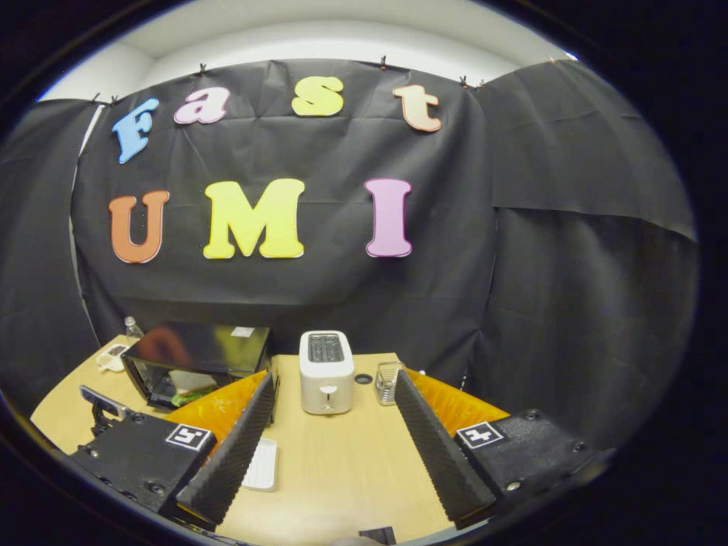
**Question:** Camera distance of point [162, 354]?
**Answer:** 0.362 meters.

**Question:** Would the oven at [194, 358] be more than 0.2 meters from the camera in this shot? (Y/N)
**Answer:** Y.

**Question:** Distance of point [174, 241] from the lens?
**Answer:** 0.656 meters.

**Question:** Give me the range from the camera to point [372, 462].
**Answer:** 0.353 meters.

